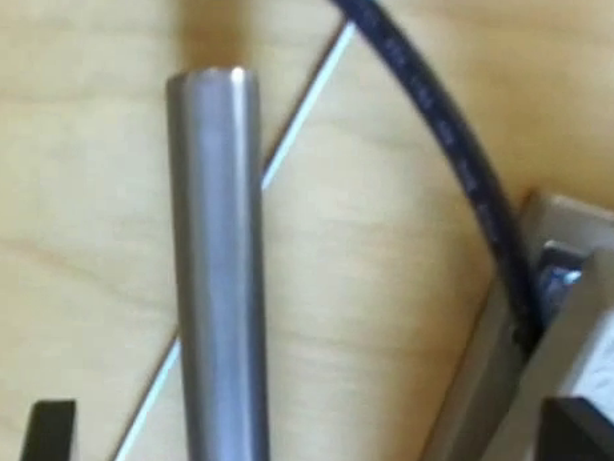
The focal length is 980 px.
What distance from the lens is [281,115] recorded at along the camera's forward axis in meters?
0.25

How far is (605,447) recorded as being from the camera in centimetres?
14.7

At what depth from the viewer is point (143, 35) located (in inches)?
9.43

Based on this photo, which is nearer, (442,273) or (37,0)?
(37,0)

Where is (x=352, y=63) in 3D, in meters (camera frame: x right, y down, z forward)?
(0.010, -0.040, 0.247)

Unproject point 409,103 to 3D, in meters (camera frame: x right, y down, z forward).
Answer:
(0.024, -0.030, 0.250)

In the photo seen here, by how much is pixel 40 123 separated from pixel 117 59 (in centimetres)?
2.5

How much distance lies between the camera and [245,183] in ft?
0.76

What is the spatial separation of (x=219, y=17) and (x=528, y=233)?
91 millimetres

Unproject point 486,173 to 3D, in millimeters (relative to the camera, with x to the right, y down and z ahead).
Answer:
(39, -12, 230)

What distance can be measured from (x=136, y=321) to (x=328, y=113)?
0.233 feet

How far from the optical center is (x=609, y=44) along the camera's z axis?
254mm

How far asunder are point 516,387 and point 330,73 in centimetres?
8.8

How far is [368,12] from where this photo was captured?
22.3cm

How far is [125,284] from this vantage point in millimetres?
248

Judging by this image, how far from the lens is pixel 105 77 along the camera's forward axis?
24.0 cm

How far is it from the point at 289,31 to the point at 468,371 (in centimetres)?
9.5

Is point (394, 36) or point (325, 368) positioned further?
point (325, 368)

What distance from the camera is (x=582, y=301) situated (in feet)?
0.69

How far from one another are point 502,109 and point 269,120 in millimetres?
56
